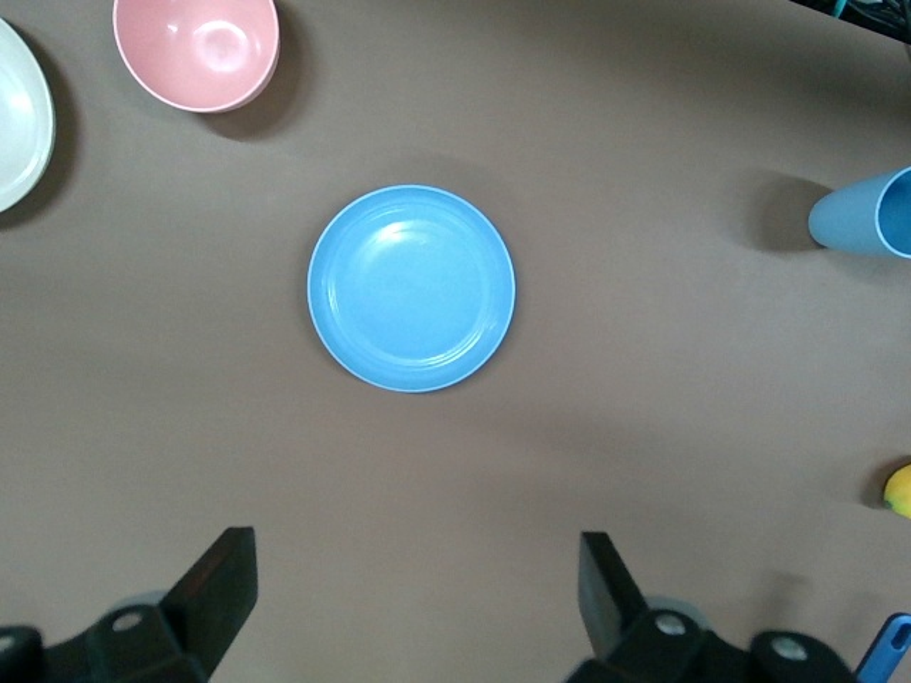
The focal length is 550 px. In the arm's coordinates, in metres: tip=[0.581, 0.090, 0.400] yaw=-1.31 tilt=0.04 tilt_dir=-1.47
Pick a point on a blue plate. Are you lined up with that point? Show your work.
Blue plate: at (413, 278)
Spot straight below the gripper: (430, 355)
Gap right in the picture ≈ -0.015 m
Gap up in the picture ≈ 0.077 m
Picture right, in the arm's axes = (cos(yaw), sin(yaw)) = (cos(-1.31), sin(-1.31)) = (0.258, -0.966)
Picture up, in the arm's axes = (-sin(yaw), cos(yaw)) = (0.966, 0.258)
Move = gap right * picture right + gap up * picture up = -0.015 * (0.258, -0.966) + 0.077 * (0.966, 0.258) = (0.071, 0.034) m
Goal = tip + move = (0.581, 0.090) + (0.071, 0.034) = (0.652, 0.124) m
Distance to move = sqrt(0.071^2 + 0.034^2) = 0.079 m
Lined up (within 0.02 m)? 0.079 >= 0.02, so no
